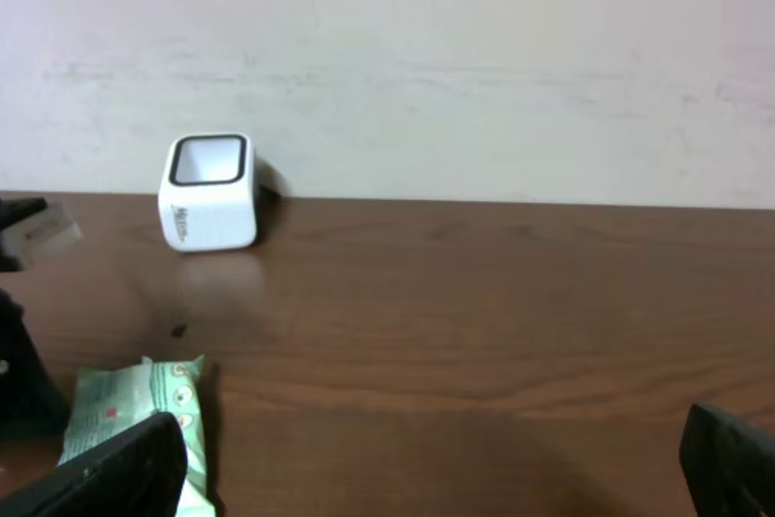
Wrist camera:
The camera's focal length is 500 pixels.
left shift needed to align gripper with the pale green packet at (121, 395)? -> Yes.
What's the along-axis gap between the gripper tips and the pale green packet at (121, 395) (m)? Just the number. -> 0.162
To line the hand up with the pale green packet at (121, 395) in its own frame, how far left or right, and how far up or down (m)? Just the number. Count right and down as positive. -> (-0.181, 0.116)
